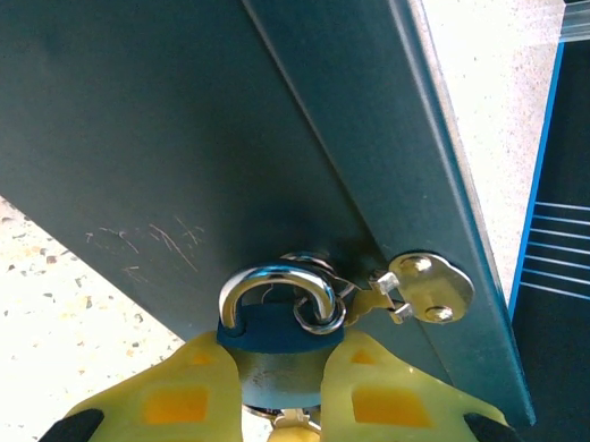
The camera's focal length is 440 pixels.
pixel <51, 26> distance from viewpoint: 5.7 centimeters
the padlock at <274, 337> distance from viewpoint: 8.5 centimeters
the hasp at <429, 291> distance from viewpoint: 7.9 centimeters
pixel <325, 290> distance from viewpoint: 8.0 centimeters
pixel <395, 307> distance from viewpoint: 8.5 centimeters
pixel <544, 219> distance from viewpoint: 60.7 centimeters
